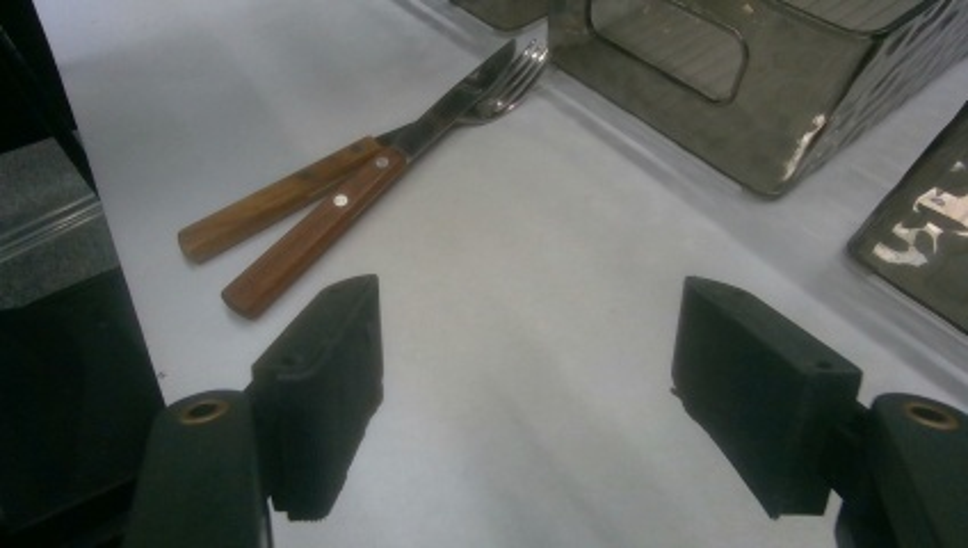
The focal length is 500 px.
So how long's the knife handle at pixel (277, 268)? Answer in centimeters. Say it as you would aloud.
ten centimetres
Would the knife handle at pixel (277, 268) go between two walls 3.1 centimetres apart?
yes
